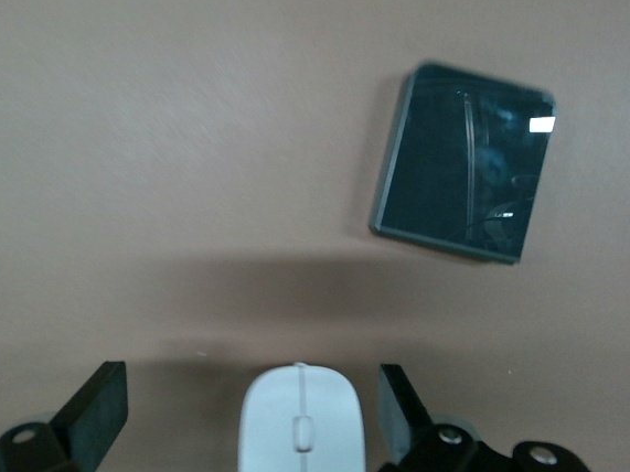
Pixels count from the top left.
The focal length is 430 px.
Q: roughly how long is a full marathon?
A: a marathon is about 42 kilometres, or a bit over 26 miles.
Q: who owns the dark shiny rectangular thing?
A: can't tell from the photo
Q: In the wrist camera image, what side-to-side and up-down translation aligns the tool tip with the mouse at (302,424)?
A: 0.8 in right, then 1.3 in down
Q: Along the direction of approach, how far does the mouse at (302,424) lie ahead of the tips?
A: ~0.8 in
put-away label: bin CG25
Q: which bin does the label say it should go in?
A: it should go in bin CG25.
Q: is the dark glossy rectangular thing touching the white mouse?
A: no, there's a clear gap between them.
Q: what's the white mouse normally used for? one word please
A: pointing
